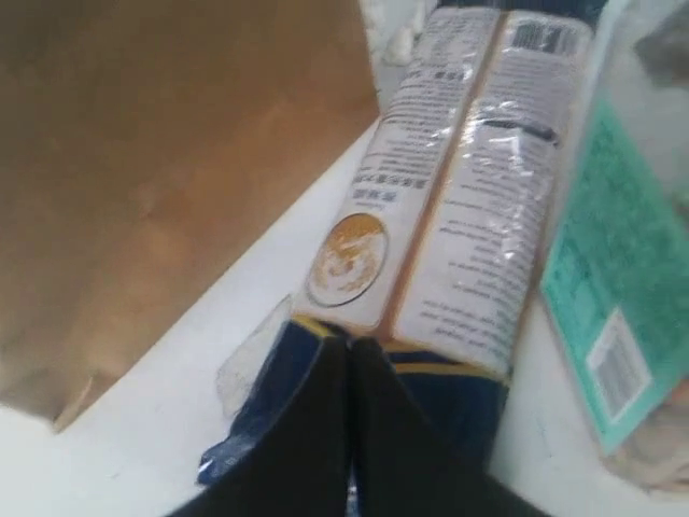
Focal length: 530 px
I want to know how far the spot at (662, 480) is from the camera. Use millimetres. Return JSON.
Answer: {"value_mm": 170}
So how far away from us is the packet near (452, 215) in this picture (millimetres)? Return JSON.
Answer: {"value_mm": 210}
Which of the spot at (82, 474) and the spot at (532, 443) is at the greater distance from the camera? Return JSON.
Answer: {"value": "spot at (82, 474)"}
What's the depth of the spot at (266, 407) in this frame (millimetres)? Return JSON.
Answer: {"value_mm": 191}
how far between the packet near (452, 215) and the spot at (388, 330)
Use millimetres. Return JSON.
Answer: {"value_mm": 55}
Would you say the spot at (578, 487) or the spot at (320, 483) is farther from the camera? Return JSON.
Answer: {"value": "spot at (578, 487)"}
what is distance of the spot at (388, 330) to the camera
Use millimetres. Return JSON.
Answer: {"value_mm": 187}
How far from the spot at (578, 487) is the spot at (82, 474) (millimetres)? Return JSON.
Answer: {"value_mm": 188}
